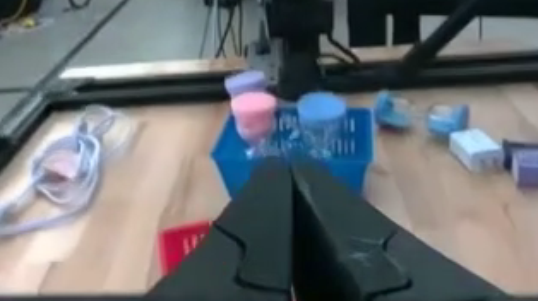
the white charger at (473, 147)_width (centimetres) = 4.5
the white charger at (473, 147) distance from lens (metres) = 0.561
